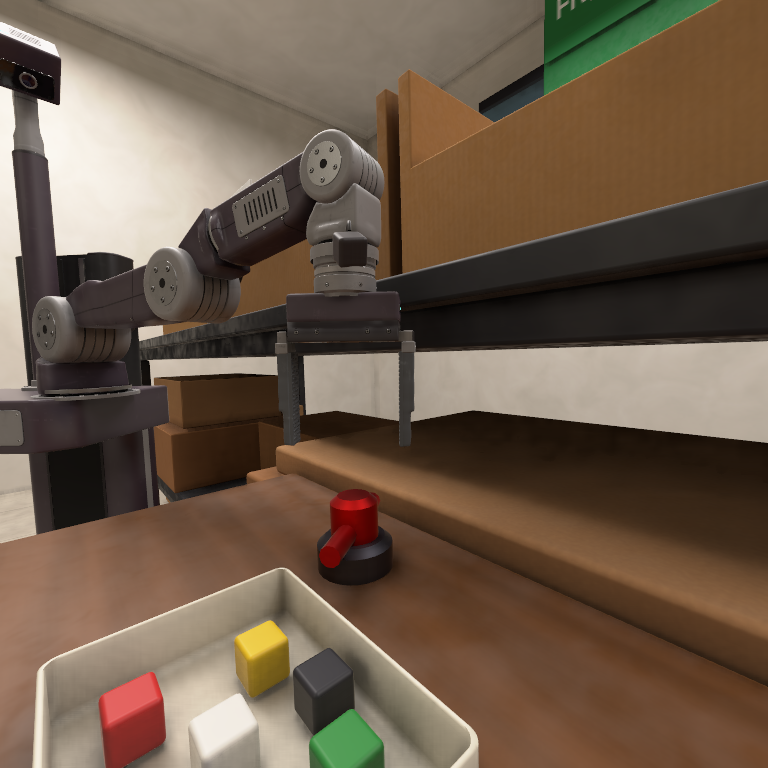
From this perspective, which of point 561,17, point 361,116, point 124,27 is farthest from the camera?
point 361,116

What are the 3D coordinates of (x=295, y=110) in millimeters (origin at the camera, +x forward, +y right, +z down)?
(4434, -1008, -3115)

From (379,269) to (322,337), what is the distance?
0.40 metres

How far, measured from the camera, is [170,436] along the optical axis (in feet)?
5.45

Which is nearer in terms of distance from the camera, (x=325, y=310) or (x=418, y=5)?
(x=325, y=310)

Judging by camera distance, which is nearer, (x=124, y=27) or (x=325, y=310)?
(x=325, y=310)

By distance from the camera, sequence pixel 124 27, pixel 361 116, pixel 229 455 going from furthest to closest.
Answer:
pixel 361 116, pixel 124 27, pixel 229 455

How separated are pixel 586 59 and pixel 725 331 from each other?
3751mm

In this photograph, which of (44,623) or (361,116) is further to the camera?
(361,116)

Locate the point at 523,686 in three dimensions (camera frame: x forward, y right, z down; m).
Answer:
(0.226, 0.081, 0.175)

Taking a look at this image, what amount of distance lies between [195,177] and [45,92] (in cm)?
361.7

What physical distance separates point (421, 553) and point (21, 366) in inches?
154.27

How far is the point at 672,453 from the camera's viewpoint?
1.963 feet

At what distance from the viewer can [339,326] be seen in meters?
0.38

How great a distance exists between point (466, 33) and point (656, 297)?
14.432ft

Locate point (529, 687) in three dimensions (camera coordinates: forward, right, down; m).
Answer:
(0.225, 0.084, 0.175)

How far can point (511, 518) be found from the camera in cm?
38.2

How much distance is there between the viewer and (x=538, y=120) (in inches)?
19.32

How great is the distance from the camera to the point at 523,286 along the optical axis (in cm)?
34.8

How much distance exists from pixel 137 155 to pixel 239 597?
4410 millimetres

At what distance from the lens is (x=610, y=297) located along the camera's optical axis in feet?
1.05

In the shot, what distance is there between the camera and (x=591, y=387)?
3.19 m

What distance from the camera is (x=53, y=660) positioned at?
206 mm
